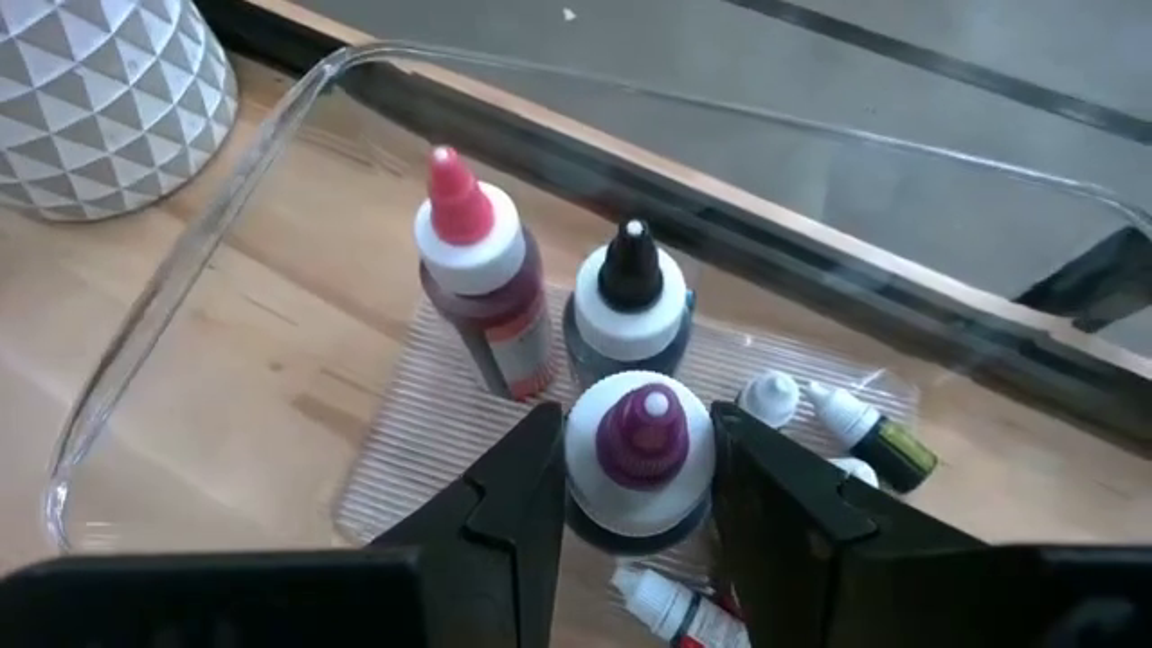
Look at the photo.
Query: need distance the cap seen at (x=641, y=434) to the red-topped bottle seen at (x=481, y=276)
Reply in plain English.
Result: Somewhere around 0.077 m.
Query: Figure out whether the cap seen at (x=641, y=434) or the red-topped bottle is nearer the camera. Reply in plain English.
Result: Should be the cap.
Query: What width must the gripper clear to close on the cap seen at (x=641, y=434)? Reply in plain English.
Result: Just about 0.014 m.
